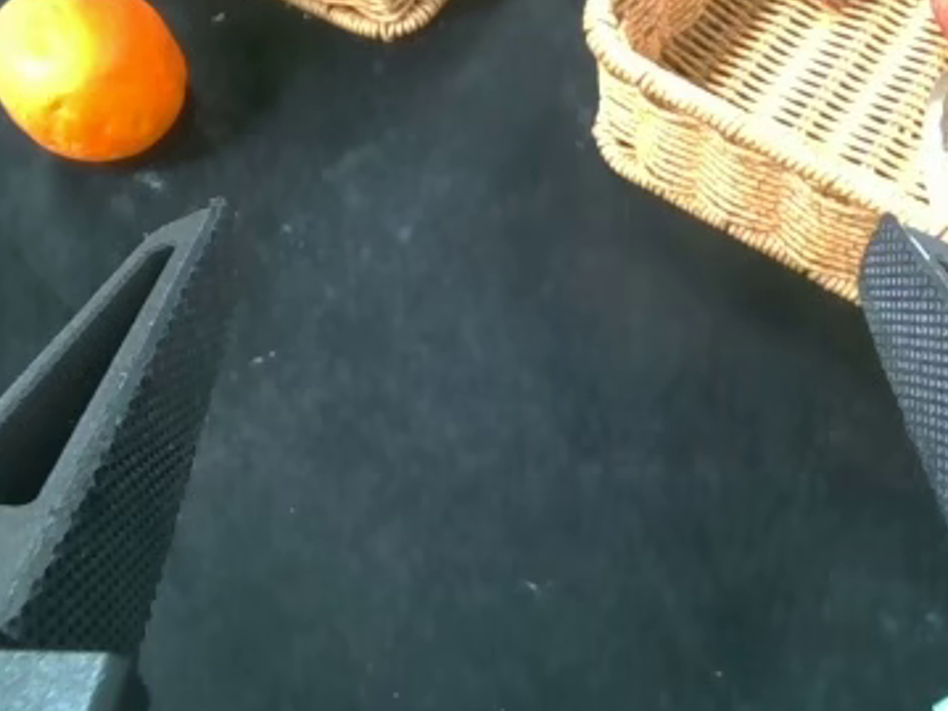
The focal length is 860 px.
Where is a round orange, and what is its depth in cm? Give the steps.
Pixel: (88, 62)
Endpoints: (14, 120), (160, 15)
Apparent span = sqrt((160 - 14)^2 + (120 - 15)^2) = 180 px
Actual span: about 7.0 cm
Depth = focal length * actual span / apparent span = 860 * 7.0 / 180 = 33.4 cm
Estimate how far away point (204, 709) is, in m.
0.28
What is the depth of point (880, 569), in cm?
26.1
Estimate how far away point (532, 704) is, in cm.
26.3
